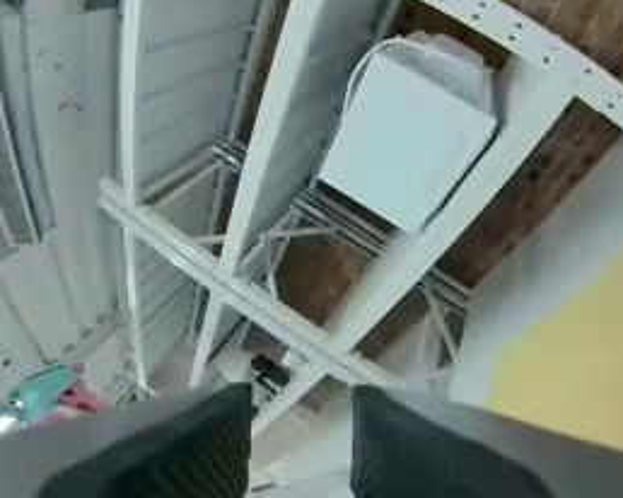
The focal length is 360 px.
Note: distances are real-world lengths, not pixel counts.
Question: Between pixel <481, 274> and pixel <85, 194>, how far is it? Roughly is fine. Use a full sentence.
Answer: As the crow flies, pixel <85, 194> to pixel <481, 274> is 217 centimetres.

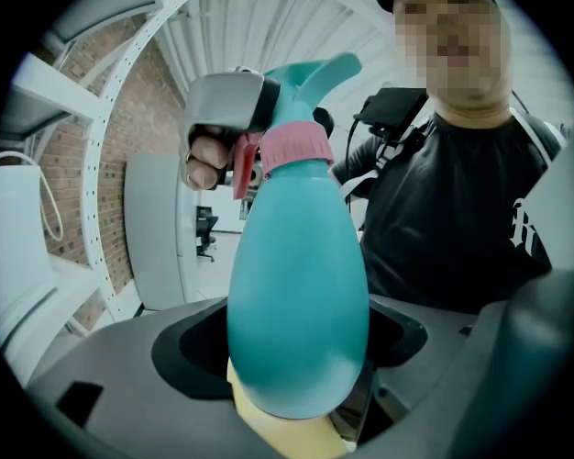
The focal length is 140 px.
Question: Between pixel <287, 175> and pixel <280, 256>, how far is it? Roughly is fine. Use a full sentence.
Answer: As the crow flies, pixel <280, 256> to pixel <287, 175> is 5 centimetres.

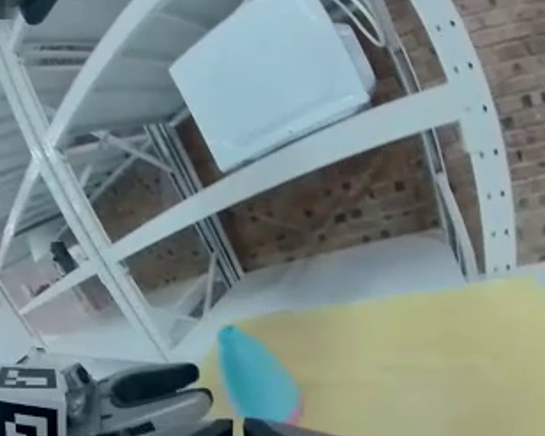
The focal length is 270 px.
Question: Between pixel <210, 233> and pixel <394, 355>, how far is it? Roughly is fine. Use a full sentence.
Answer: As the crow flies, pixel <394, 355> to pixel <210, 233> is 110 centimetres.

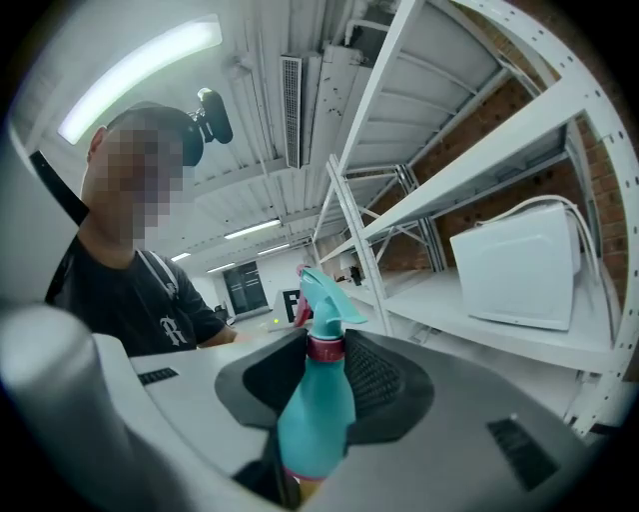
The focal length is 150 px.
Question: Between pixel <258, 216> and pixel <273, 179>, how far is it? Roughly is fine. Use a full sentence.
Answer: As the crow flies, pixel <273, 179> to pixel <258, 216> is 130 centimetres.

